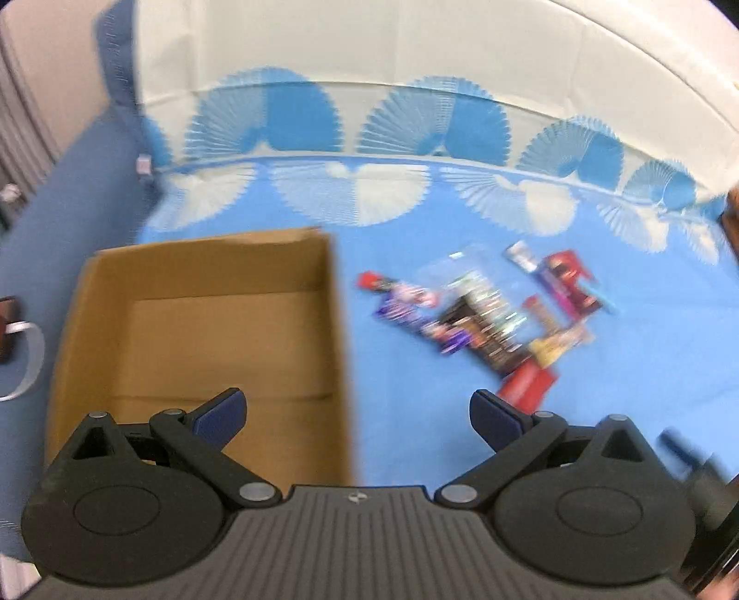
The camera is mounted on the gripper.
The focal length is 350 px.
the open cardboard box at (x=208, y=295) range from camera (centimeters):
38.1
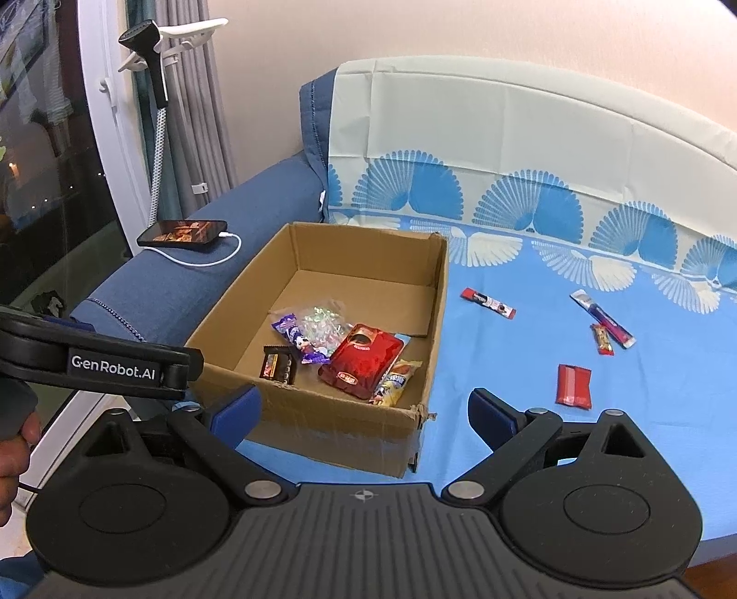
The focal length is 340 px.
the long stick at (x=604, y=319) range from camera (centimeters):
51.2
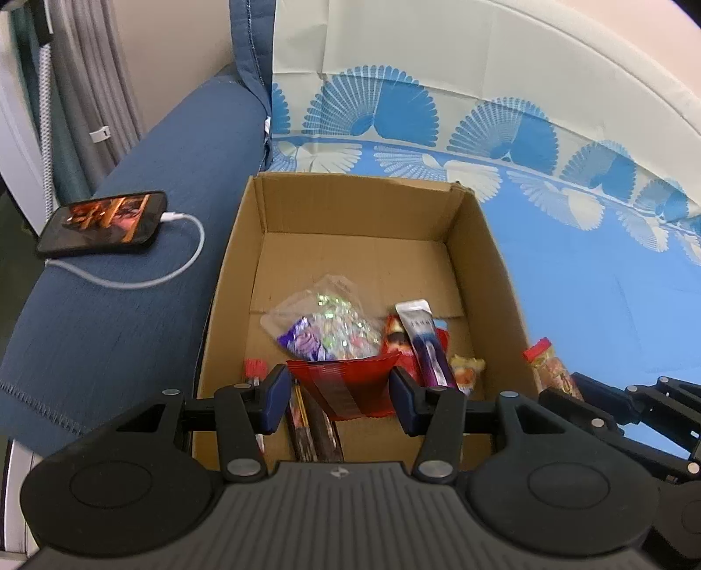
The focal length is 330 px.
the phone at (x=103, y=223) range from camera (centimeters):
25.1
